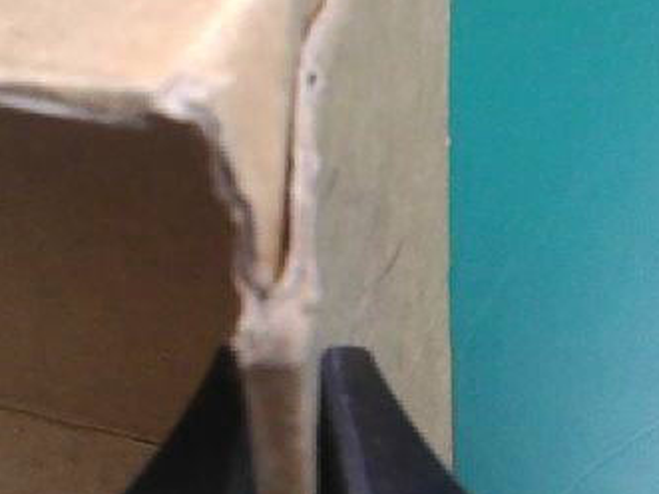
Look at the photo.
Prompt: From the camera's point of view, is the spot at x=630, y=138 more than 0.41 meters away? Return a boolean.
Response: false

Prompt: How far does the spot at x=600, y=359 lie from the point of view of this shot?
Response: approximately 0.271 meters

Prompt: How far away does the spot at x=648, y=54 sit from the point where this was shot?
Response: approximately 0.319 meters

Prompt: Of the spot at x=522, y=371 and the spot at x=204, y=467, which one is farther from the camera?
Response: the spot at x=522, y=371

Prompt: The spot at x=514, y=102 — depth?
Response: approximately 0.324 meters

